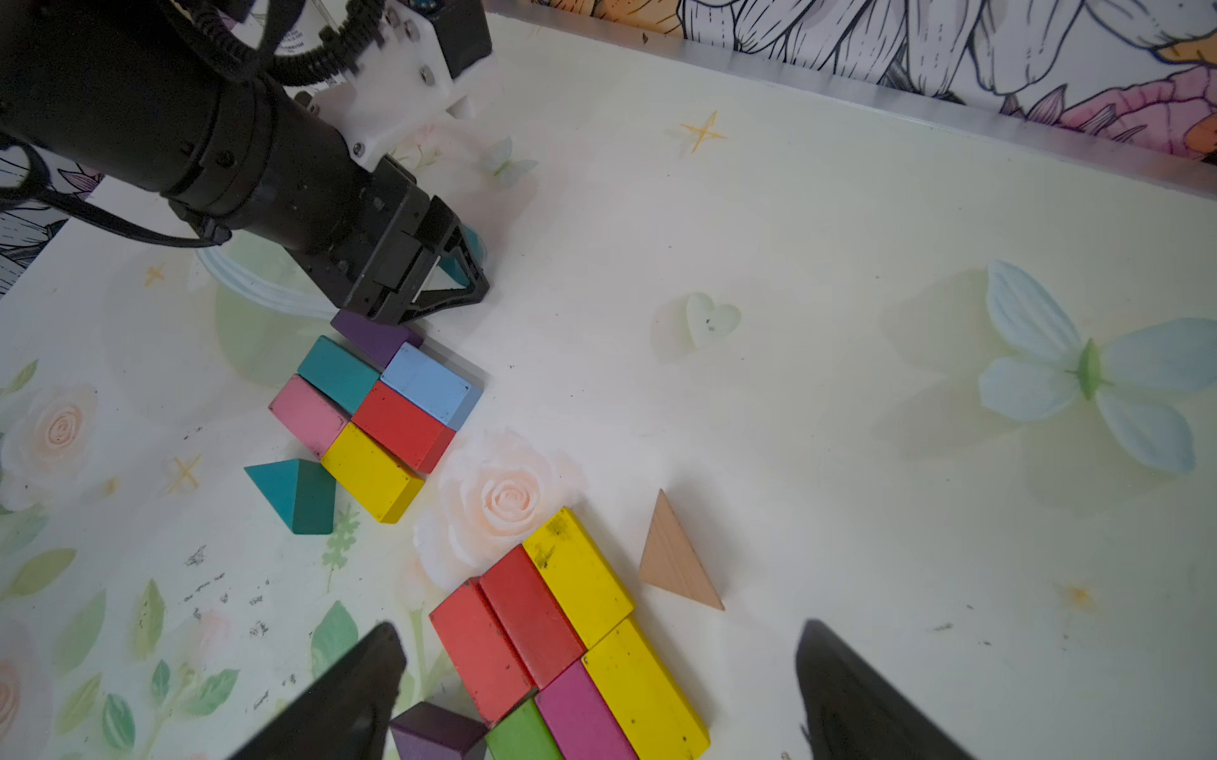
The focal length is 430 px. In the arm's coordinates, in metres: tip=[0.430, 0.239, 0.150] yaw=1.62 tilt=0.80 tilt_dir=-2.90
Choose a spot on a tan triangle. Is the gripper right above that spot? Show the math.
Tan triangle: at (669, 568)
Spot straight below the gripper: (650, 588)
Error right in the image ≈ 0.012 m
Error up in the image ≈ 0.010 m
Image right, in the arm's axes = (cos(yaw), sin(yaw)) = (cos(1.62), sin(1.62)) = (-0.049, 0.999)
Image up, in the arm's axes = (-sin(yaw), cos(yaw)) = (-0.999, -0.049)
Move = error right × image right + error up × image up = 0.012 × (-0.049, 0.999) + 0.010 × (-0.999, -0.049) = (-0.011, 0.011) m
New position = tip + move = (0.430, 0.239) + (-0.011, 0.011) = (0.419, 0.250) m
Length of the move = √((-0.011)² + 0.011²) = 0.016 m
Lined up (within 0.02 m)? 0.016 < 0.02, so yes
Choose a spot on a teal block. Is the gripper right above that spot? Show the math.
Teal block: at (293, 484)
Spot straight below the gripper: (650, 588)
Error right in the image ≈ -0.203 m
Error up in the image ≈ 0.050 m
Image right, in the arm's axes = (cos(yaw), sin(yaw)) = (cos(1.62), sin(1.62)) = (-0.049, 0.999)
Image up, in the arm's axes = (-sin(yaw), cos(yaw)) = (-0.999, -0.049)
Move = error right × image right + error up × image up = -0.203 × (-0.049, 0.999) + 0.050 × (-0.999, -0.049) = (-0.040, -0.205) m
New position = tip + move = (0.430, 0.239) + (-0.040, -0.205) = (0.390, 0.034) m
Length of the move = √((-0.040)² + (-0.205)²) = 0.209 m
Lined up (within 0.02 m)? 0.209 ≥ 0.02, so no
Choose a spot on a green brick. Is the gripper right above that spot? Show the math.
Green brick: at (526, 721)
Spot straight below the gripper: (650, 588)
Error right in the image ≈ -0.060 m
Error up in the image ≈ -0.055 m
Image right, in the arm's axes = (cos(yaw), sin(yaw)) = (cos(1.62), sin(1.62)) = (-0.049, 0.999)
Image up, in the arm's axes = (-sin(yaw), cos(yaw)) = (-0.999, -0.049)
Move = error right × image right + error up × image up = -0.060 × (-0.049, 0.999) + (-0.055) × (-0.999, -0.049) = (0.058, -0.057) m
New position = tip + move = (0.430, 0.239) + (0.058, -0.057) = (0.488, 0.182) m
Length of the move = √(0.058² + (-0.057)²) = 0.081 m
Lined up (within 0.02 m)? 0.081 ≥ 0.02, so no
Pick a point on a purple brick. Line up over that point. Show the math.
Purple brick: at (378, 339)
Spot straight below the gripper: (650, 588)
Error right in the image ≈ -0.172 m
Error up in the image ≈ 0.139 m
Image right, in the arm's axes = (cos(yaw), sin(yaw)) = (cos(1.62), sin(1.62)) = (-0.049, 0.999)
Image up, in the arm's axes = (-sin(yaw), cos(yaw)) = (-0.999, -0.049)
Move = error right × image right + error up × image up = -0.172 × (-0.049, 0.999) + 0.139 × (-0.999, -0.049) = (-0.130, -0.179) m
New position = tip + move = (0.430, 0.239) + (-0.130, -0.179) = (0.300, 0.060) m
Length of the move = √((-0.130)² + (-0.179)²) = 0.221 m
Lined up already (within 0.02 m)? 0.221 ≥ 0.02, so no
